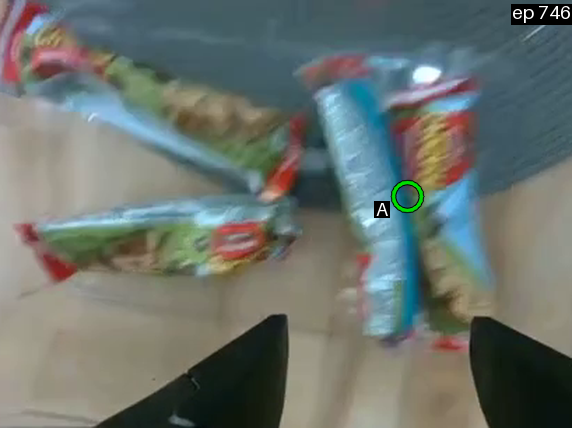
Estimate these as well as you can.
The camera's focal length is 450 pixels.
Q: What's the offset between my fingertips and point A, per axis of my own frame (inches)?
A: Right by 0.8 in, up by 0.5 in, forward by 3.7 in.
